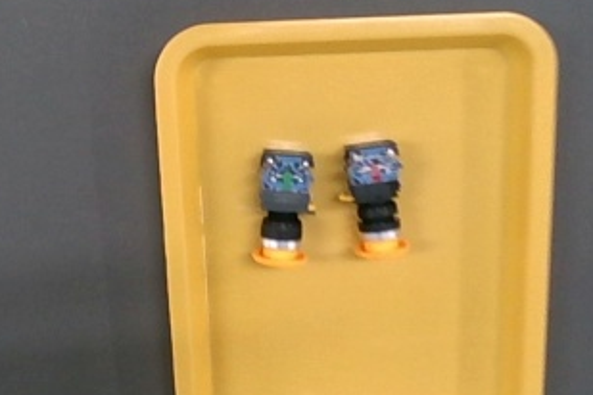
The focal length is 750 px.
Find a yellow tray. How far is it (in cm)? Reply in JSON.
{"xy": [315, 367], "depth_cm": 56.4}
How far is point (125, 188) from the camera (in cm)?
53.7
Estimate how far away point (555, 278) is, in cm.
54.7
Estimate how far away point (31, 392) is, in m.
0.571
